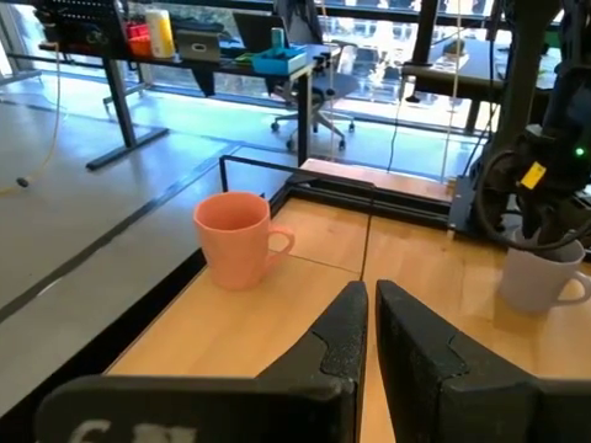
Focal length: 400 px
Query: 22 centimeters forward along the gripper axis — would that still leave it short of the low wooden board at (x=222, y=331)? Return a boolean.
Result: true
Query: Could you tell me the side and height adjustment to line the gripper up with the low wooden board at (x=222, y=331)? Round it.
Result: 14 centimeters to the left; 21 centimeters down
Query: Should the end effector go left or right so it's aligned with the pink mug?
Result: left
